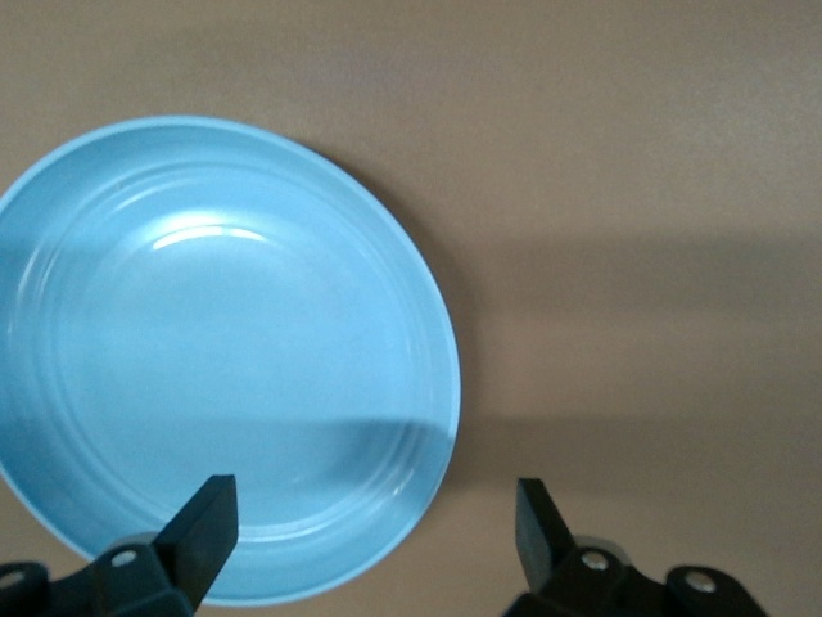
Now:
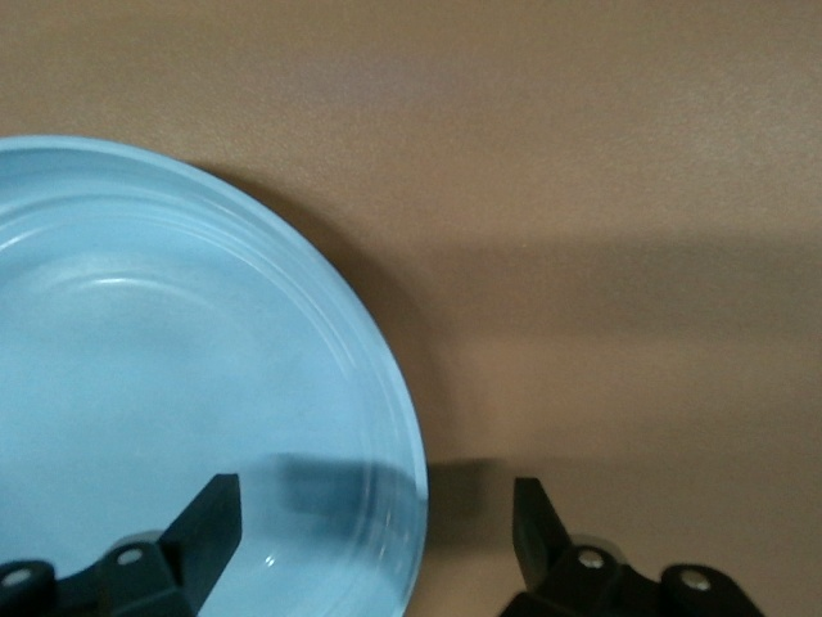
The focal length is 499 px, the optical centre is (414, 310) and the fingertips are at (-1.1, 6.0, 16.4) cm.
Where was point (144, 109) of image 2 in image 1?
[240, 94]
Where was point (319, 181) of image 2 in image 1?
[376, 153]
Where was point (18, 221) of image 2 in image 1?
[142, 182]
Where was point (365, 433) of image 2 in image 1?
[416, 390]
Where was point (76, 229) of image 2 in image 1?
[186, 188]
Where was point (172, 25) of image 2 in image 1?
[263, 27]
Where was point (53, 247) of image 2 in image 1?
[169, 202]
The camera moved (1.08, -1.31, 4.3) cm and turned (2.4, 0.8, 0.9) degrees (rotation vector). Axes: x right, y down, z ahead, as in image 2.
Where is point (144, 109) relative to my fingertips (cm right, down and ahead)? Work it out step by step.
In image 1: (240, 94)
Lens distortion: small
Without the rotation = (240, 94) rotated by (-2.4, -0.8, -0.9) degrees = (232, 120)
Disparity in x = 232 - 144 = 88 px
Pixels from centre = 232 - 414 = -182 px
Depth = (focal length * move right - pixels from centre * move ahead) / disparity = (499 * 1.08 - (-182) * 4.3) / 88 = (538.92 - (-782.6)) / 88 = 1321.52 / 88 = 15.0 cm
Right of the camera = (x - centre x) * depth / focal length = (144 - 414) * 15.0 / 499 = -8.1 cm
Down from the camera = (y - centre y) * depth / focal length = (109 - 310) * 15.0 / 499 = -6.0 cm
From the fingertips = (right, down, depth) - fingertips = (-8.1, -6.0, 15.0) - (-1.1, 6.0, 16.4) = (-7.0, -12.0, -1.4) cm
Between the fingers? no
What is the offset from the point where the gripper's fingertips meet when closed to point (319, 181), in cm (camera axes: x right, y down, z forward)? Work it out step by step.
In image 1: (376, 153)
Lens distortion: small
Without the rotation = (376, 153) rotated by (-2.4, -0.8, -0.9) degrees = (367, 176)
Disparity in x = 367 - 319 = 48 px
Pixels from centre = 367 - 414 = -47 px
Depth = (focal length * move right - pixels from centre * move ahead) / disparity = (499 * 1.08 - (-47) * 4.3) / 48 = (538.92 - (-202.1)) / 48 = 741.02 / 48 = 15.4 cm
Right of the camera = (x - centre x) * depth / focal length = (319 - 414) * 15.4 / 499 = -2.9 cm
Down from the camera = (y - centre y) * depth / focal length = (181 - 310) * 15.4 / 499 = -4.0 cm
From the fingertips = (right, down, depth) - fingertips = (-2.9, -4.0, 15.4) - (-1.1, 6.0, 16.4) = (-1.8, -10.0, -1.0) cm
Between the fingers? no
